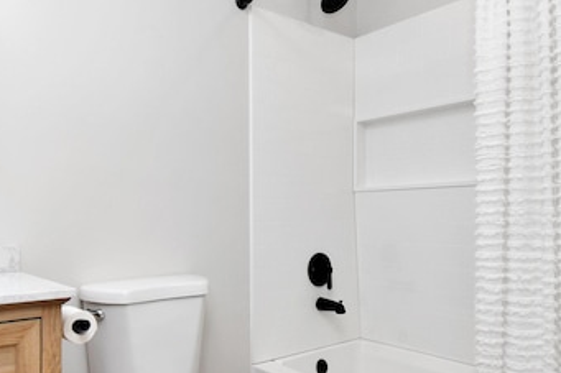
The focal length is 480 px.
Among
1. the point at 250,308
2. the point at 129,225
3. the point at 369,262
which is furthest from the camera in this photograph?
the point at 369,262

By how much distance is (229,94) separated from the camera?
6.67 feet

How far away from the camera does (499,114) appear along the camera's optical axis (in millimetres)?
1438

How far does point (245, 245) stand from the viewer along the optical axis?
2066 mm

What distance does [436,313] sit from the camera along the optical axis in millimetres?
2226

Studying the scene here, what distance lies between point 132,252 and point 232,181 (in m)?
0.55

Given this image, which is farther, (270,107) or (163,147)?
(270,107)

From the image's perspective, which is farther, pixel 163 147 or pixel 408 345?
pixel 408 345

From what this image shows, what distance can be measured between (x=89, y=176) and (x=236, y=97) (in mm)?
754

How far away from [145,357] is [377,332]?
1.32 meters

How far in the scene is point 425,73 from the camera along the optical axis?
231 cm

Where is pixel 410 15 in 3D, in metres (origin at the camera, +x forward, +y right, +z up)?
(2.50, 0.60, 0.81)

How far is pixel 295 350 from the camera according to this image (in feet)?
7.17

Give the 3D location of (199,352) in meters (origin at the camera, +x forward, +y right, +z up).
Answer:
(1.63, -0.29, -0.59)

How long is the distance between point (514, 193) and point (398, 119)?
1114 mm

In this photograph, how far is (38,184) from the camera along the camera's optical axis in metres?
1.45

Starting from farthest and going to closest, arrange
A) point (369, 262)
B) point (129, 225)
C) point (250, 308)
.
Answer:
point (369, 262), point (250, 308), point (129, 225)

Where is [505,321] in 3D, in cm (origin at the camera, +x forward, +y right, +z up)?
(138, 59, -37)

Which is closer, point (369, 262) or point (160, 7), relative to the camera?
point (160, 7)

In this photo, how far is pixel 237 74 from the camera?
81.6 inches

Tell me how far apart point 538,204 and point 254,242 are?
1072 mm

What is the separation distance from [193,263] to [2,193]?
77 cm

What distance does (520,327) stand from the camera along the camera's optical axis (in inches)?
52.9
